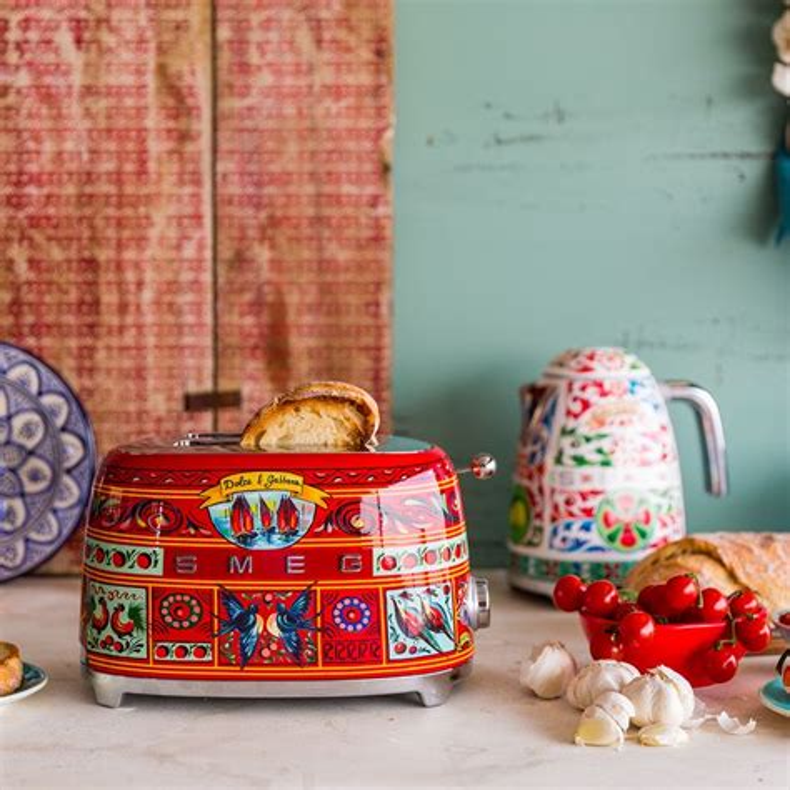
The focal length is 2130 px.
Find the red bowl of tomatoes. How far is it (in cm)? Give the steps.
Position in the image: (669, 625)
Opposite edges: (555, 604), (769, 640)
Apparent size = sqrt((769 - 555)^2 + (640 - 604)^2) = 217 px
True size ≈ 17.2 cm
Depth = focal length * true size / apparent size = 2130 * 17.2 / 217 = 168.8 cm
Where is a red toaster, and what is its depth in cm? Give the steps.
Position in the image: (279, 570)
Opposite edges: (85, 574), (482, 580)
Apparent size = sqrt((482 - 85)^2 + (580 - 574)^2) = 397 px
True size ≈ 30.5 cm
Depth = focal length * true size / apparent size = 2130 * 30.5 / 397 = 163.6 cm
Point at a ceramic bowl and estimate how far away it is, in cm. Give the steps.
Position in the image: (672, 647)
Opposite edges: (585, 634), (742, 655)
Apparent size = sqrt((742 - 585)^2 + (655 - 634)^2) = 158 px
True size ≈ 12.5 cm
Depth = focal length * true size / apparent size = 2130 * 12.5 / 158 = 168.5 cm
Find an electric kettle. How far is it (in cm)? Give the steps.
Position in the image: (600, 467)
Opposite edges: (544, 592), (645, 365)
Apparent size = sqrt((645 - 544)^2 + (592 - 365)^2) = 248 px
True size ≈ 23.5 cm
Depth = focal length * true size / apparent size = 2130 * 23.5 / 248 = 201.8 cm
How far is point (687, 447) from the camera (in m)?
2.179
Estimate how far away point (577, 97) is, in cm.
215.5
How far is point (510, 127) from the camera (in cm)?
215.7
